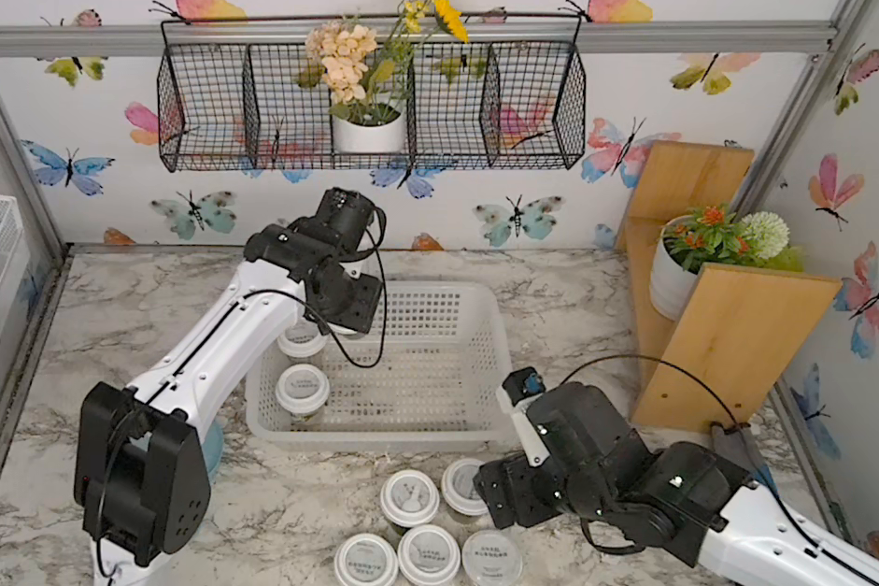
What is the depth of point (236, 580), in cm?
87.5
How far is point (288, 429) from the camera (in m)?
0.998
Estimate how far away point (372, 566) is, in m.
0.817
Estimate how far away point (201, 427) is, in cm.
55.7
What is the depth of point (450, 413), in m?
1.025
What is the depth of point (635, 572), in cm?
88.0
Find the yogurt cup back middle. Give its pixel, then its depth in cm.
(407, 497), 87.1 cm
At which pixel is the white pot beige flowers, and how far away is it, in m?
(363, 70), 0.838 m
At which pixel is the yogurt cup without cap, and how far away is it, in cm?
(491, 560), 83.8 cm
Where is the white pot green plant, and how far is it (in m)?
(686, 242), 0.943 m
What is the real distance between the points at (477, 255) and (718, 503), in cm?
74.9
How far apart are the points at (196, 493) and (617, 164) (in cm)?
88.1
